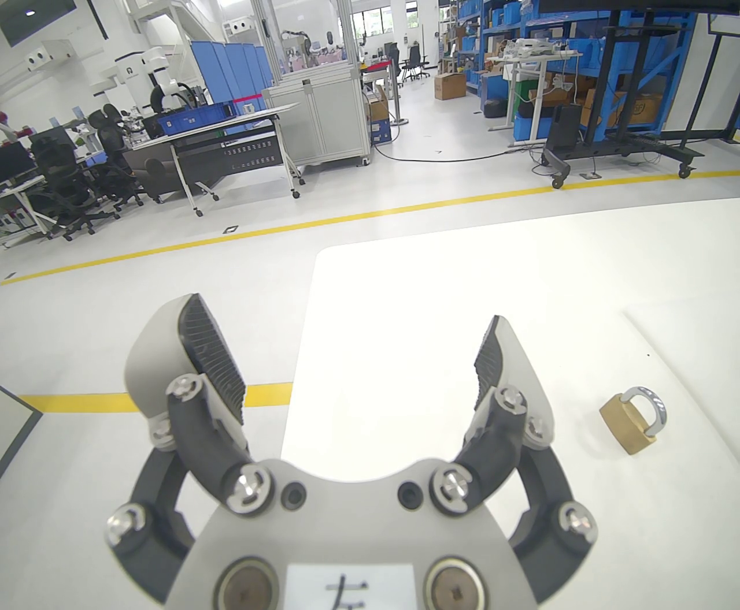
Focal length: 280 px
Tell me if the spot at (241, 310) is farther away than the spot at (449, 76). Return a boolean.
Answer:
false
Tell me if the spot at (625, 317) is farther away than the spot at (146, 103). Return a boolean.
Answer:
false
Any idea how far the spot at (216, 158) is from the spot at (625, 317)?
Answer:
3.17 metres
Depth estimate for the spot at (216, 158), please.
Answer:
2.58 metres
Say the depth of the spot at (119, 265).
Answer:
2.26 metres
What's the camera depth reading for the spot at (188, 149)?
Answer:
2.51 metres
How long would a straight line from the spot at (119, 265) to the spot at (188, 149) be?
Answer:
1.23 metres
